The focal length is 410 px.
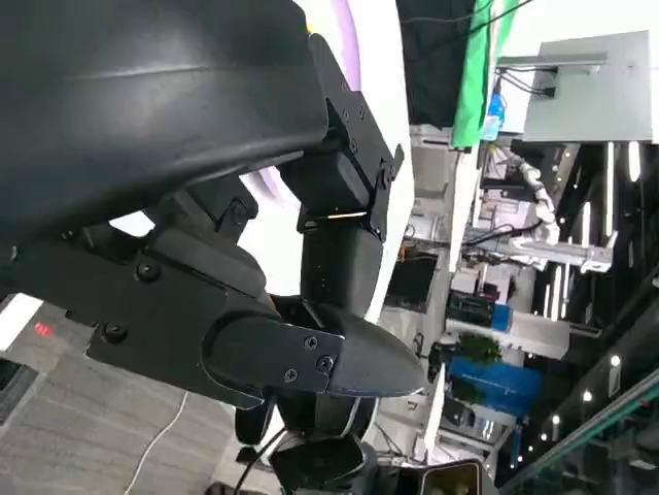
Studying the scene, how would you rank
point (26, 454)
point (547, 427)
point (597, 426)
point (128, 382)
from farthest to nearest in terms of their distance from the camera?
point (547, 427) → point (597, 426) → point (128, 382) → point (26, 454)

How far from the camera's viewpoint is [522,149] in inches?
99.59

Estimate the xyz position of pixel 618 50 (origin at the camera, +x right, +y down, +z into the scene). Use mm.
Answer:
(981, -691, 1387)

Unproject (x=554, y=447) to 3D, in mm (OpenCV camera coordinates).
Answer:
(2316, 2097, 4232)

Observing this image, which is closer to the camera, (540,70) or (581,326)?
(540,70)

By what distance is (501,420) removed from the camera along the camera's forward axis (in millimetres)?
4764

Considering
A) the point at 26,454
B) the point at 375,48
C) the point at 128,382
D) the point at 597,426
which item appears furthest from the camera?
the point at 597,426

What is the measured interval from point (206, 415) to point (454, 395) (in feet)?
13.340

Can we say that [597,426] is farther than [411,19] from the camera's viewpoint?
Yes

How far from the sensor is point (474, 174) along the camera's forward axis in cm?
159.8

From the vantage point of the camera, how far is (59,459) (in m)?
1.120

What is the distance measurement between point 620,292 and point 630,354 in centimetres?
88.3

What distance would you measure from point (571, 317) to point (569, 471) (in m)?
1.644

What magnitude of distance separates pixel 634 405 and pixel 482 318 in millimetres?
1796

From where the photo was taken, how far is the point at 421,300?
275.0cm

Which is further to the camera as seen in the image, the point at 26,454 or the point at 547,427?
the point at 547,427

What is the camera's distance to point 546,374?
15.499ft

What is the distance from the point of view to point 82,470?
1191 millimetres

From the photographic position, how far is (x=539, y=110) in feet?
4.520

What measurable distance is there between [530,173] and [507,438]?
3698 millimetres

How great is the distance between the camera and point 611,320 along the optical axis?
14.617 feet

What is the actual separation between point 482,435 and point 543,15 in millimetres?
4482

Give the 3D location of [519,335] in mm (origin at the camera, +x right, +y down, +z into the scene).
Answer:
(2219, 1046, 4858)
